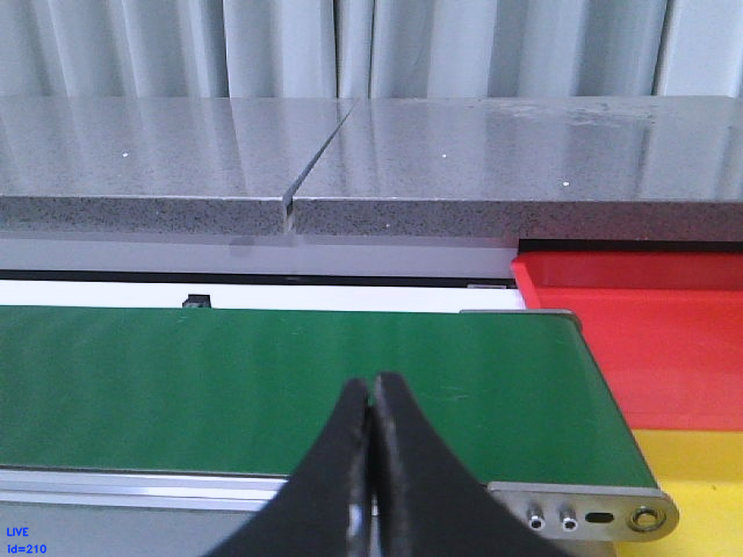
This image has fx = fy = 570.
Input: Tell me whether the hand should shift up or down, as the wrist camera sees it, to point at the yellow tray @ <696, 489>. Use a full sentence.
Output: Seen from the hand camera, aiming at the yellow tray @ <696, 489> calls for a shift down.
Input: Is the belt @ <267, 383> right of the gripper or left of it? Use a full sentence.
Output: Aligning the TCP with the belt @ <267, 383> requires a shift to the left.
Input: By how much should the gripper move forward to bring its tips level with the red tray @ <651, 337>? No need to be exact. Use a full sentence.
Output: In the pointing direction, the distance still to close between the jaws and the red tray @ <651, 337> is 339 mm.
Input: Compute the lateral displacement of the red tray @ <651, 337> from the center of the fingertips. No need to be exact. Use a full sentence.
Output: The horizontal offset in the image from the tool tip to the red tray @ <651, 337> is 234 mm right.
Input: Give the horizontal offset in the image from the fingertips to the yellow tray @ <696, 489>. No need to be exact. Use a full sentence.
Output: To line the gripper up with the yellow tray @ <696, 489>, it needs to move 188 mm right.
